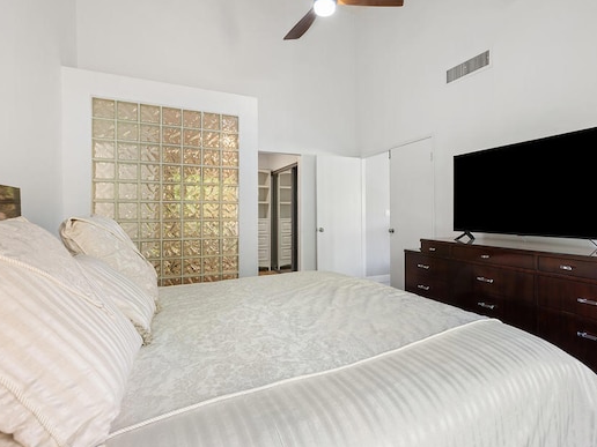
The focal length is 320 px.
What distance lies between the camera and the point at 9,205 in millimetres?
1585

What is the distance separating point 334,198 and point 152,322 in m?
3.69

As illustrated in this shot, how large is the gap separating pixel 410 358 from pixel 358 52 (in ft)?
16.5

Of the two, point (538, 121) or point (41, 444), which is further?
point (538, 121)

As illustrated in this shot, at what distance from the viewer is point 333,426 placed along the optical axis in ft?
2.16

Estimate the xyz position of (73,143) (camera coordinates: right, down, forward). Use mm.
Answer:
(-1940, -697, 2902)

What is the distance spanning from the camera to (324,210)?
4.66 metres

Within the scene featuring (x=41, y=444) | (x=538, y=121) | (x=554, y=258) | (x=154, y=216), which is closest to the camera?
(x=41, y=444)

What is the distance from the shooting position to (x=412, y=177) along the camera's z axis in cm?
392

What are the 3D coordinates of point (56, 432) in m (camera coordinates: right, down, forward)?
(-0.41, 0.35, 0.57)

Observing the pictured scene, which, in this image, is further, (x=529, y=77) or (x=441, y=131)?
(x=441, y=131)

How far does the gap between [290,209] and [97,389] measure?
18.3ft

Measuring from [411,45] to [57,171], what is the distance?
3959 millimetres

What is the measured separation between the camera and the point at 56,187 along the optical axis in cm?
268

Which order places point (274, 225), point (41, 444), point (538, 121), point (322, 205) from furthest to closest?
point (274, 225)
point (322, 205)
point (538, 121)
point (41, 444)

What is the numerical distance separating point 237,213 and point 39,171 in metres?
1.69

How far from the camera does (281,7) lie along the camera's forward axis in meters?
4.37

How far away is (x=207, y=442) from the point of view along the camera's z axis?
1.99 feet

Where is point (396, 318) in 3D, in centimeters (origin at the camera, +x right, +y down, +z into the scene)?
(38, 37, 122)

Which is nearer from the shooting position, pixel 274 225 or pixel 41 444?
pixel 41 444

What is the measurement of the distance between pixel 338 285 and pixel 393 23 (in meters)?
3.93

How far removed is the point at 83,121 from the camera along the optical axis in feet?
9.59

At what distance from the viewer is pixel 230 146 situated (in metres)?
3.51
